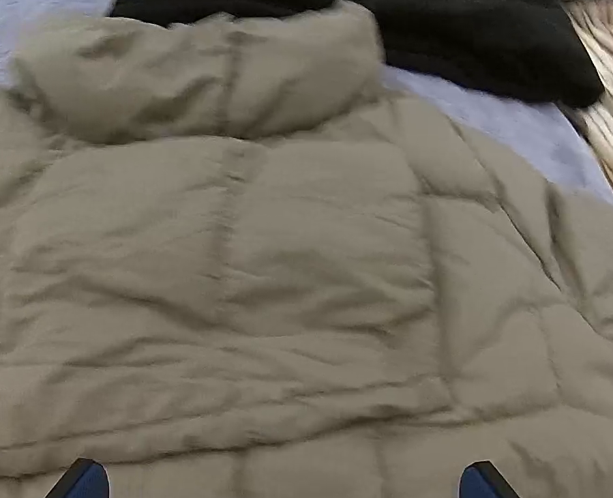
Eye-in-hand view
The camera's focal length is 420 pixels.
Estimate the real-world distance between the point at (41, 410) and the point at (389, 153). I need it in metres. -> 0.185 m
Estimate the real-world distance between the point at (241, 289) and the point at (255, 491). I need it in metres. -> 0.072 m
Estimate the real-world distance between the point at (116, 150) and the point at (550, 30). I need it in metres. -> 0.389 m
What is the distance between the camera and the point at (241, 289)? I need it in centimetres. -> 15.3 cm
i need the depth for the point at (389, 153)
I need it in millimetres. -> 202 mm
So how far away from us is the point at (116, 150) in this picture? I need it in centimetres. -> 18.0 cm
